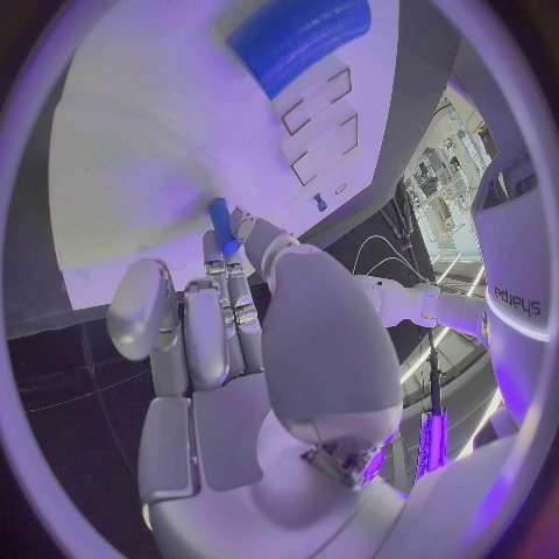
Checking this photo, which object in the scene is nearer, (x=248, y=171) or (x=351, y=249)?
(x=248, y=171)

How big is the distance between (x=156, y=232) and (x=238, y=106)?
116 millimetres

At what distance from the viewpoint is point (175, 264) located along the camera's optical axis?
7.52 inches

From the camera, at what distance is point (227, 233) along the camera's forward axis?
121 mm

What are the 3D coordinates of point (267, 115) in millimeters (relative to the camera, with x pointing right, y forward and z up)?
(-5, 88, 92)

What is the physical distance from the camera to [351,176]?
0.701ft

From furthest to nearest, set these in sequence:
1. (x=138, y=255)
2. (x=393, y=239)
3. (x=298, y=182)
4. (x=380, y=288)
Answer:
(x=393, y=239) > (x=380, y=288) > (x=298, y=182) > (x=138, y=255)

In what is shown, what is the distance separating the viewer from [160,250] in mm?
150

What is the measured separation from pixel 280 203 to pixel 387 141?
186 millimetres

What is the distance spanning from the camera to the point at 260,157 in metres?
0.121

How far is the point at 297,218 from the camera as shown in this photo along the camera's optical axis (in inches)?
10.22

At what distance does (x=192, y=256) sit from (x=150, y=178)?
12.7 cm

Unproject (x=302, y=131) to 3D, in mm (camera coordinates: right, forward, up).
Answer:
(21, 97, 89)

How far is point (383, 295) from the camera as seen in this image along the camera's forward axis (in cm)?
33.7

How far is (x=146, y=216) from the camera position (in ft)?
0.336

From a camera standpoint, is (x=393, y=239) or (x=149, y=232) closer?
(x=149, y=232)

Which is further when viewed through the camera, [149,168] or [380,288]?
[380,288]

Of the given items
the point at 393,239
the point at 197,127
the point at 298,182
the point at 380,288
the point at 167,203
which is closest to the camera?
the point at 197,127

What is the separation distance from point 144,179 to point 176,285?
0.622 feet

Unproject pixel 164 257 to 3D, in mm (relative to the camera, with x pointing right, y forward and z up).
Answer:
(-132, 163, 20)

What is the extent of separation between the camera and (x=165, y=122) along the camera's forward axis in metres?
0.060

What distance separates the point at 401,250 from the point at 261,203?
751 millimetres
